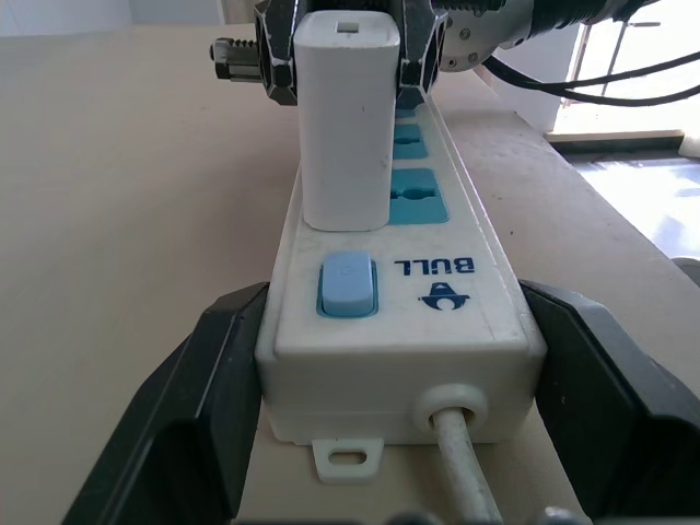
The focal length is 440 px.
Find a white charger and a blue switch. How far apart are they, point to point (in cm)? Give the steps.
White charger: pixel (346, 119), depth ≈ 9.4 cm
Blue switch: pixel (346, 283), depth ≈ 9.2 cm
Difference across the image ≈ 3.6 cm
Depth difference = 9.4 - 9.2 = 0.2 cm
Total distance = sqrt(difference across the image^2 + depth difference^2) = sqrt(3.6^2 + 0.2^2) = 3.6 cm
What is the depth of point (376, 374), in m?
0.084
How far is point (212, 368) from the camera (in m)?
0.067
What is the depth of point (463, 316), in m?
0.087
